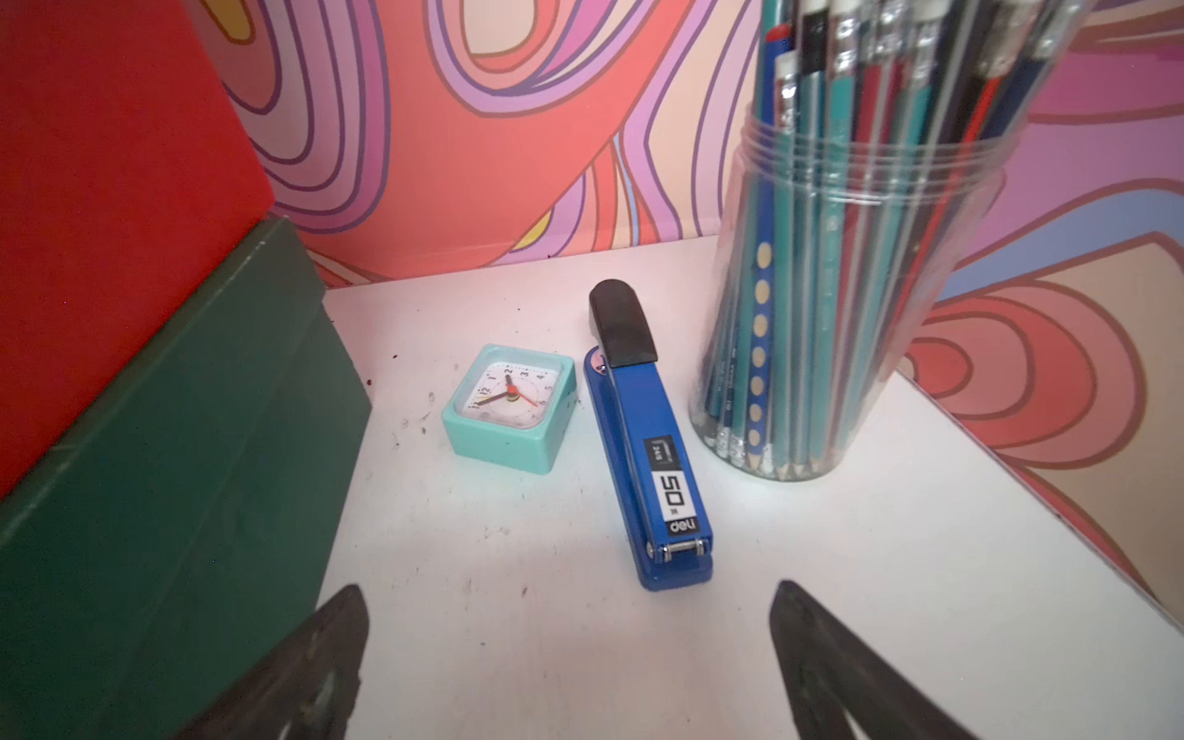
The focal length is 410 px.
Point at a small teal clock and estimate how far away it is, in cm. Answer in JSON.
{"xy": [507, 412], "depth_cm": 22.1}
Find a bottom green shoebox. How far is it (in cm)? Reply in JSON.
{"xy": [170, 520], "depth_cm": 11.2}
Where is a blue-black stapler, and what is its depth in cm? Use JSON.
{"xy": [668, 525], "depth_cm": 16.6}
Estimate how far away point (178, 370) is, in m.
0.119
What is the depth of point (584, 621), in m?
0.172
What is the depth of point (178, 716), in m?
0.109
